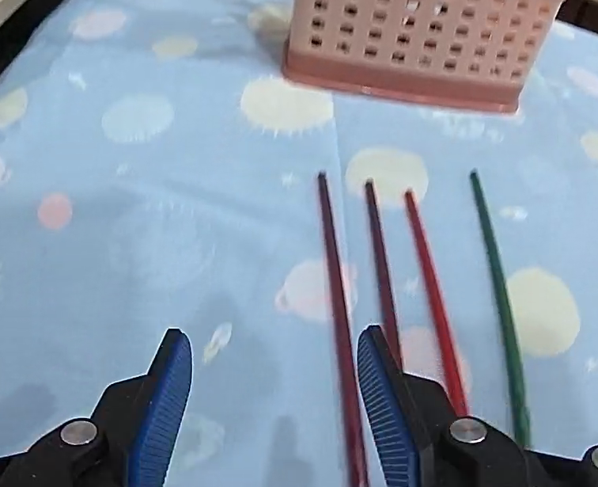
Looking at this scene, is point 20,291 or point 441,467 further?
point 20,291

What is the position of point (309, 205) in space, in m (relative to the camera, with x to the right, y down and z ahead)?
(0.006, -0.020, 0.261)

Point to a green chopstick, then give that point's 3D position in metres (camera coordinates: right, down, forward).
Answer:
(498, 283), at (0.107, 0.023, 0.245)

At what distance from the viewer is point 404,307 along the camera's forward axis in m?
0.233

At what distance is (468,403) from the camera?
20.7 centimetres

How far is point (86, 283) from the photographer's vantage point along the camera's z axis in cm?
21.7

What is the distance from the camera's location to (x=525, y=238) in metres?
0.268

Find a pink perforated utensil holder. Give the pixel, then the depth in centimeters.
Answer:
(418, 2), 27.2 centimeters

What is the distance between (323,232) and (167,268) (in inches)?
3.22

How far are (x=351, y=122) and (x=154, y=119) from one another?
125mm

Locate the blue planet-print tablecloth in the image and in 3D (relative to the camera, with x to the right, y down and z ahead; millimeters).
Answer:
(129, 189), at (-92, -29, 251)

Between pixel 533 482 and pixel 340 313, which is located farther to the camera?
pixel 340 313

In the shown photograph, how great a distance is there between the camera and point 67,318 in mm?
205

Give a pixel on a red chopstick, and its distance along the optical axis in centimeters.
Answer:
[433,283], 24.0 centimeters

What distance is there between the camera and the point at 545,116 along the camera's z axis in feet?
1.132

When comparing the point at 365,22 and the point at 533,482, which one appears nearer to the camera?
the point at 533,482

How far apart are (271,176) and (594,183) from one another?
0.234 metres

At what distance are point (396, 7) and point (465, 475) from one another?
275mm

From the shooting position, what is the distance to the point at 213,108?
0.975 feet

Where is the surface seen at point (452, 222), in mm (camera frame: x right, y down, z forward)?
(87, -11, 268)

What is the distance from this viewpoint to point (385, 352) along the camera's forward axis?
0.109 m
